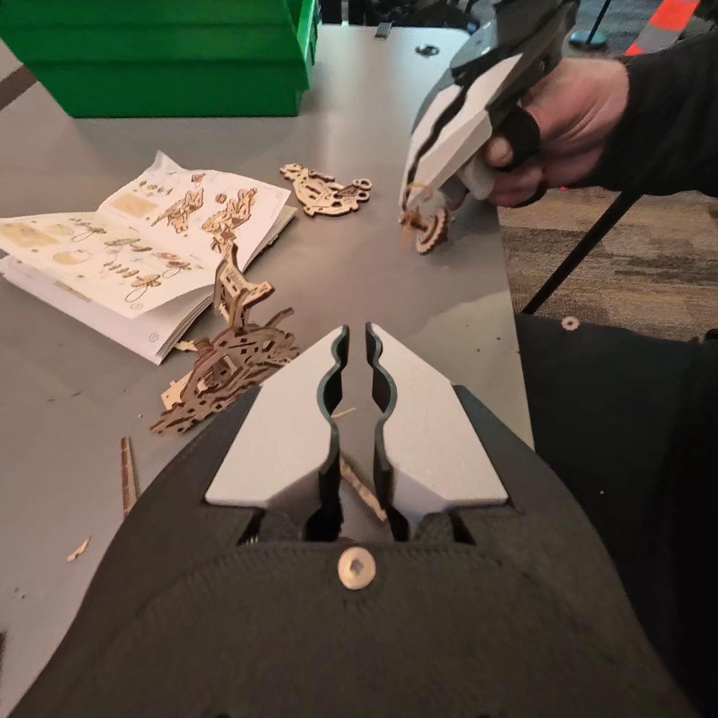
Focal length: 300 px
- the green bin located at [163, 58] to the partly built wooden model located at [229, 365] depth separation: 11 centimeters
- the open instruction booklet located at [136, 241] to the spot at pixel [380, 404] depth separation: 14 centimeters
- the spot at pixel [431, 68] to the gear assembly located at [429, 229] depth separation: 21 centimeters
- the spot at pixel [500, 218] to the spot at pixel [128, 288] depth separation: 108 centimeters
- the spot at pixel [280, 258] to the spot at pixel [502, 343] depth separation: 4 centimeters
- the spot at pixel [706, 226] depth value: 127 centimeters
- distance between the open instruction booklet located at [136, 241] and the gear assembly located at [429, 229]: 24 centimeters
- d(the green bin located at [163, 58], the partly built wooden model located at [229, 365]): 34 centimeters
